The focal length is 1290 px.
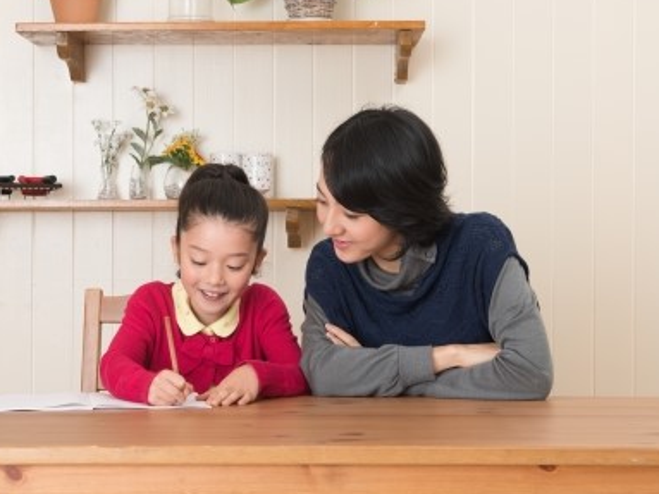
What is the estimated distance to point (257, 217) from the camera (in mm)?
2233

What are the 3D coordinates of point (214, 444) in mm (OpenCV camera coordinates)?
(-136, 233, 1515)

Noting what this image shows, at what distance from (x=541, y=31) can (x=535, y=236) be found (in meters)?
0.53

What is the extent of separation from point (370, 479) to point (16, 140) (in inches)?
82.1

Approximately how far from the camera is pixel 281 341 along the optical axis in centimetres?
226

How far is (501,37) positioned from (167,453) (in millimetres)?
2097

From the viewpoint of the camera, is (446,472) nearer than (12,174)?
Yes

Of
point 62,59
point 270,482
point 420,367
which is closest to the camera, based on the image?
point 270,482

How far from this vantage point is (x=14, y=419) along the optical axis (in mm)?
1781

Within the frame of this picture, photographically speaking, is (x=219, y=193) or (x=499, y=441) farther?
(x=219, y=193)

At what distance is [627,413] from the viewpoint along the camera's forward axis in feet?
6.23

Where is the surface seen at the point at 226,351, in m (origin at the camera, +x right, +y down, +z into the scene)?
(-0.18, 0.18, 2.26)

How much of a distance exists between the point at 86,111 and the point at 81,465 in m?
1.96

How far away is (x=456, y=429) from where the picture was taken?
1.67 meters

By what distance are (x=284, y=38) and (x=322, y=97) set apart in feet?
0.60

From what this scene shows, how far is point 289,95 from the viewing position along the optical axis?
11.0 feet

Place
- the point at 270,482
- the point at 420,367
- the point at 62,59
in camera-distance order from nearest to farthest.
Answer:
the point at 270,482 → the point at 420,367 → the point at 62,59

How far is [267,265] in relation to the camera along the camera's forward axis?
3332mm

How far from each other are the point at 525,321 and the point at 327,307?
0.35 m

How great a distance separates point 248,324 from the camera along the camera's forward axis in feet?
7.48

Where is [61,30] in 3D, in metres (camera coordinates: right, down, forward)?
(-0.66, -0.53, 3.13)

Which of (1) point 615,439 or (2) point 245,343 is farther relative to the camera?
(2) point 245,343

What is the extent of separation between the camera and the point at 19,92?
333cm
